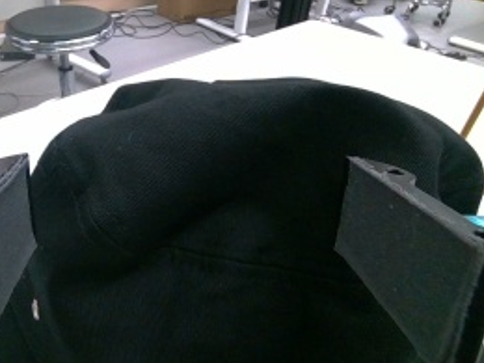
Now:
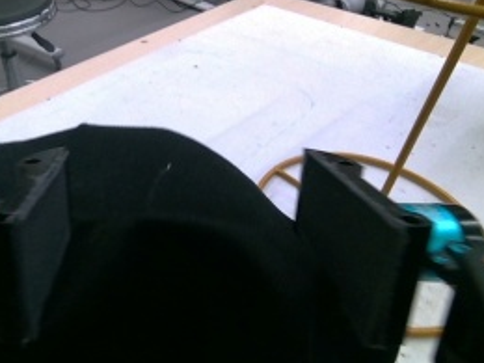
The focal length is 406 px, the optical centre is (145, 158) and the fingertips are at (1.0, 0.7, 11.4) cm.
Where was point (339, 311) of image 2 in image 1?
[428, 173]
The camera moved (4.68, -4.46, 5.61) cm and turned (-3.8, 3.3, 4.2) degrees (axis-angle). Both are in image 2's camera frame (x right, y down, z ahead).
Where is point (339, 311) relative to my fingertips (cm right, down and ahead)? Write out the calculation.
Match in image 1: (428, 173)
Lens distortion: small
Corrected for the turn = (428, 173) rotated by (3.8, -3.3, -4.2) degrees = (394, 127)
Disparity in y = 127 − 311 = -184 px
Pixels from centre = 127 − 158 = -31 px
Depth = (focal length × move down − pixels from centre × move ahead) / disparity = (406 × (-4.46) − (-31) × 5.61) / (-184) = (-1810.76 − (-173.91)) / (-184) = -1636.85 / (-184) = 8.9 cm
Right of the camera = (x − centre x) × depth / focal length = (339 − 145) × 8.9 / 406 = 4.3 cm
Down from the camera = (y − centre y) × depth / focal length = (311 − 158) × 8.9 / 406 = 3.4 cm
Offset = (right, down, depth) − fingertips = (4.3, 3.4, 8.9) − (1.0, 0.7, 11.4) = (3.3, 2.7, -2.5) cm
Would closing now pinch that exact spot? no
